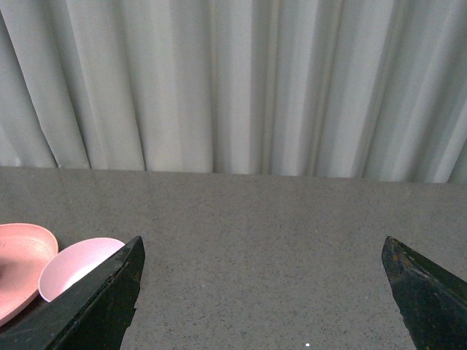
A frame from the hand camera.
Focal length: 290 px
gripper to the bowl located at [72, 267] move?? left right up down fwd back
left 10.0 inches, down 10.5 inches, forward 9.3 inches

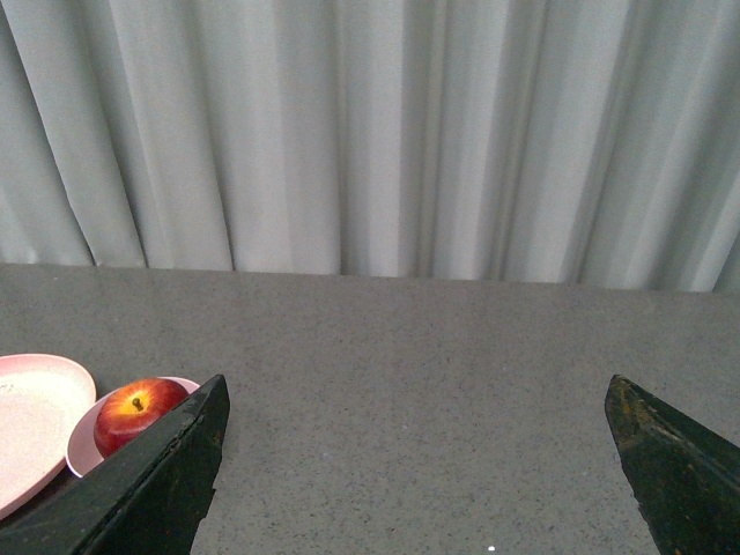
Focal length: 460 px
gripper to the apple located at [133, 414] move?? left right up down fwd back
left 8.1 inches, down 8.4 inches, forward 7.8 inches

